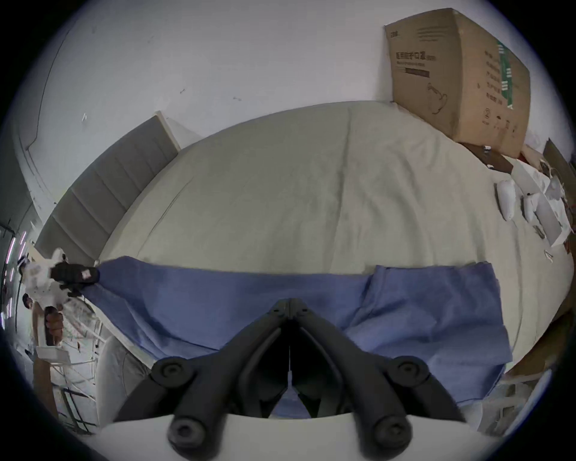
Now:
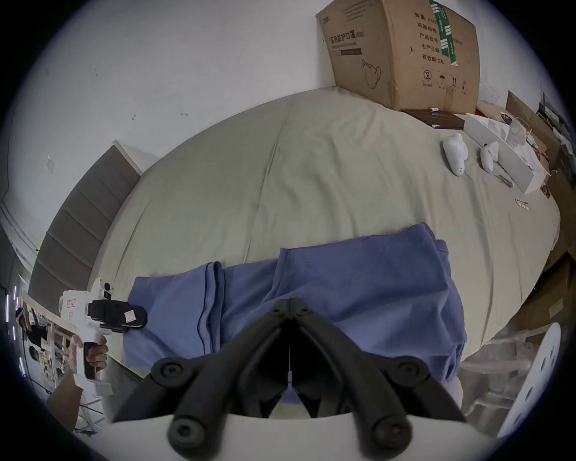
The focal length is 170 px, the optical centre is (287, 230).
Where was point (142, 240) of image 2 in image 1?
[180, 219]
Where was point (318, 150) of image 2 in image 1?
[393, 167]
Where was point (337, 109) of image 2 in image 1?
[401, 128]
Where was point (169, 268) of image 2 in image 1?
[218, 259]
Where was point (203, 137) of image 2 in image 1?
[254, 126]
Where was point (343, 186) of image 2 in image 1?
[422, 212]
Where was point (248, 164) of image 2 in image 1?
[318, 164]
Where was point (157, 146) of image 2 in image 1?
[201, 126]
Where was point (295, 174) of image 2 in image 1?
[374, 187]
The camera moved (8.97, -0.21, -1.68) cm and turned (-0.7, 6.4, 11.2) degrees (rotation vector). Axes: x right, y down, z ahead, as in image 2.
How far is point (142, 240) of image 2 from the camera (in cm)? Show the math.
Match in image 1: (180, 219)
Lens distortion: too large to triangulate
Depth ≈ 35.6 cm
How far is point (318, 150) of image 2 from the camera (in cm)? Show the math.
Match in image 1: (393, 167)
Lens distortion: too large to triangulate
Depth ≈ 32.6 cm
